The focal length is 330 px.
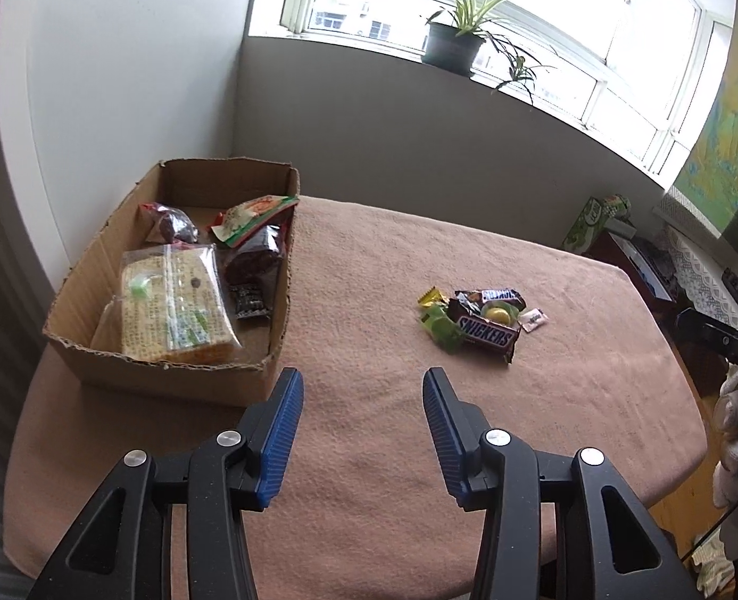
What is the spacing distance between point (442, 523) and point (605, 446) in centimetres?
19.9

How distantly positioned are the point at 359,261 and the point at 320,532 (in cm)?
25.9

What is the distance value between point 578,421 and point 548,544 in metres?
0.130

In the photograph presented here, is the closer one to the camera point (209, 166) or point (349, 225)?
point (209, 166)

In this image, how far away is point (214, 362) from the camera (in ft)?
0.642

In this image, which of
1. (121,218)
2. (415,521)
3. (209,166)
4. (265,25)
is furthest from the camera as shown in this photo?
(265,25)

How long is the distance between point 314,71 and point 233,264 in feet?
2.011

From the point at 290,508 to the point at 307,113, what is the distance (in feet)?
2.578

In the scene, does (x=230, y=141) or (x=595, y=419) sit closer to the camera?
(x=595, y=419)

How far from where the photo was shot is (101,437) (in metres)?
0.153

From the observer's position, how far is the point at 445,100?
0.685 meters

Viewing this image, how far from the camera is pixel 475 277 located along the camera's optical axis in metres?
0.377

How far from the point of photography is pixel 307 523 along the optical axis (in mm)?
162

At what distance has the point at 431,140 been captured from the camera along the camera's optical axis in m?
0.764

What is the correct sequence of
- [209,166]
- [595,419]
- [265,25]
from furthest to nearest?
[265,25]
[209,166]
[595,419]

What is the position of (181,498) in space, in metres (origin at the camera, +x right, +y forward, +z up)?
(-0.048, 0.063, -0.051)

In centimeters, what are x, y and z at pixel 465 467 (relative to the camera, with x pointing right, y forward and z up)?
(2.4, 7.2, -4.2)

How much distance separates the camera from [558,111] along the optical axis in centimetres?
132.4

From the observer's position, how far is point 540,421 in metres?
0.252

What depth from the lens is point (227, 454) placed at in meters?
0.071

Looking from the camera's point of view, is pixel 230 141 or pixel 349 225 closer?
pixel 349 225

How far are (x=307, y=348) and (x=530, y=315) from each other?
253 mm

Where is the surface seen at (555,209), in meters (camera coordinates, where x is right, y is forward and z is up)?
(0.617, 0.925, 0.293)
